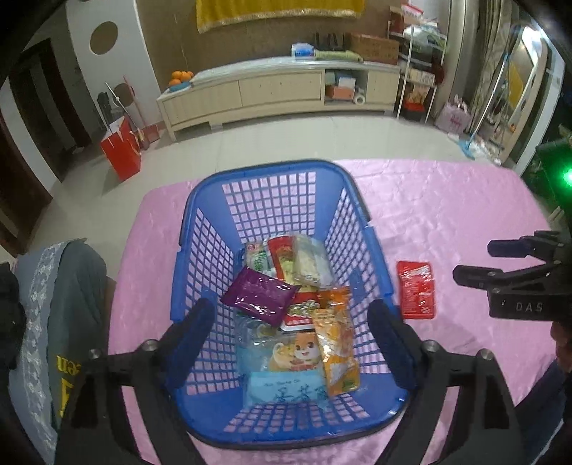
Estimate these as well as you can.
Q1. Distance of the spot at (107, 267) from the lens?
[1] 0.830 m
[2] 1.532 m
A1. 1

Q2. Judging from the image, how far is the spot at (197, 158) from the spot at (237, 341)?
[1] 1.254 m
[2] 2.120 m
A2. 1

Q3. Work out how far the spot at (329, 373) is from the spot at (239, 205).
[1] 0.212 m
[2] 0.461 m
A3. 1

Q4. Please determine how far apart the spot at (276, 403) and the spot at (107, 267) are.
[1] 1.708 m
[2] 0.511 m
[3] 1.142 m
[4] 0.764 m
A4. 3

Q5. Check whether the distance from the camera to the spot at (197, 158) is below 2.3 m.
[1] Yes
[2] No
A5. 1

